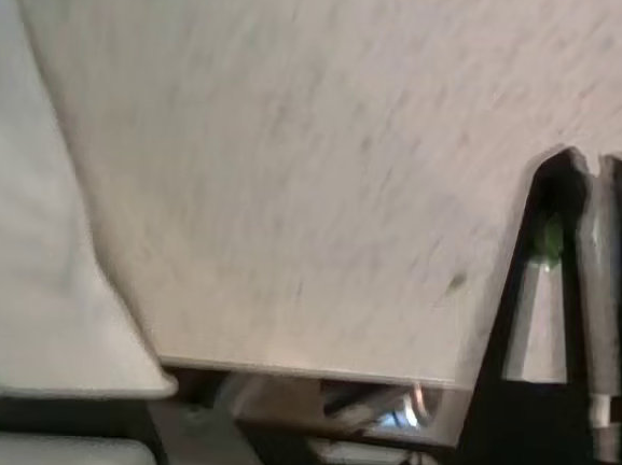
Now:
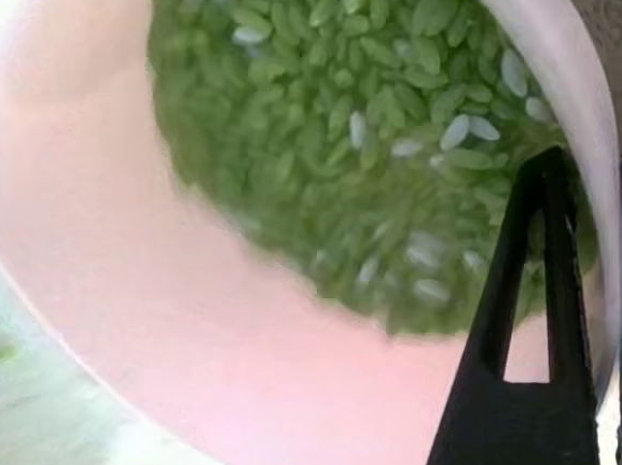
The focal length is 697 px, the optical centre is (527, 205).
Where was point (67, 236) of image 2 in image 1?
out of view
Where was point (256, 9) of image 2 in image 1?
out of view
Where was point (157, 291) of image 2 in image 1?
out of view
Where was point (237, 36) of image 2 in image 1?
out of view
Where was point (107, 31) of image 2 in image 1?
out of view
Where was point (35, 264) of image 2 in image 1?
out of view
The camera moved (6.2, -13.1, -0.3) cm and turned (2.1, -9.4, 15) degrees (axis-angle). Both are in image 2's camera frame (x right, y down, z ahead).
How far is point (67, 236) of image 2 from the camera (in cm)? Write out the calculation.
In image 1: out of view, so can't triangulate
Estimated depth ≈ 16.8 cm
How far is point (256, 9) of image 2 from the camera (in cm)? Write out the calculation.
In image 1: out of view, so can't triangulate
Estimated depth ≈ 16.3 cm
